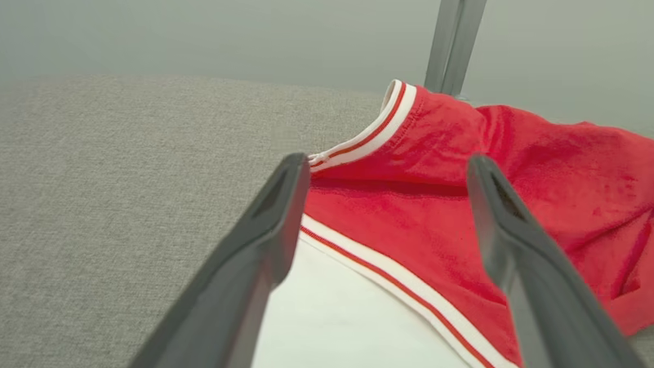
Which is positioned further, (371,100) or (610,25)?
(610,25)

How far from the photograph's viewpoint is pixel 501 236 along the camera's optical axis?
0.253 feet

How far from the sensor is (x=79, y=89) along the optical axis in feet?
1.29

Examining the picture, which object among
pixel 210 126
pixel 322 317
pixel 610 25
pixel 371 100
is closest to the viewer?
pixel 322 317

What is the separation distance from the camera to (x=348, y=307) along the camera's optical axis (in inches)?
8.24

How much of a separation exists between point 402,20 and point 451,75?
5.50 inches

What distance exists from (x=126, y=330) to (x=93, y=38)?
26.70 inches

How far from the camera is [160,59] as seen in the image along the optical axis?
0.73m

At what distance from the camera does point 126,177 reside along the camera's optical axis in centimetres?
28.4

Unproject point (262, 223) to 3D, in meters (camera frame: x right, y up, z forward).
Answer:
(-0.012, -0.008, 0.081)

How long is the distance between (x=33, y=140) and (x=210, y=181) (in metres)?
0.15

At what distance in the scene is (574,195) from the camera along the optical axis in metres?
0.25

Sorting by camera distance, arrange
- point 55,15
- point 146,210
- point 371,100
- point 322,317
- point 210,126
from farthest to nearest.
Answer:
point 55,15 → point 371,100 → point 210,126 → point 146,210 → point 322,317

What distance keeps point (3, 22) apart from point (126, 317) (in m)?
0.76

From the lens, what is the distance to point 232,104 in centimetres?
37.5

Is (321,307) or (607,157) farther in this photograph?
(607,157)

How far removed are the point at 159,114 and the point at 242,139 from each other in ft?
0.28

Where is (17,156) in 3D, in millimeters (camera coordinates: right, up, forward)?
(-219, 20, 301)

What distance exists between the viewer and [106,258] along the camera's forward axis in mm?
232

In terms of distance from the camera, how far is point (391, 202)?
0.26 meters

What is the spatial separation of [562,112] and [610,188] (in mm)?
581

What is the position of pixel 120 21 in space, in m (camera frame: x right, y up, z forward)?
(-0.350, 0.277, 0.687)

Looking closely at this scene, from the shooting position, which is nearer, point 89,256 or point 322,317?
point 322,317
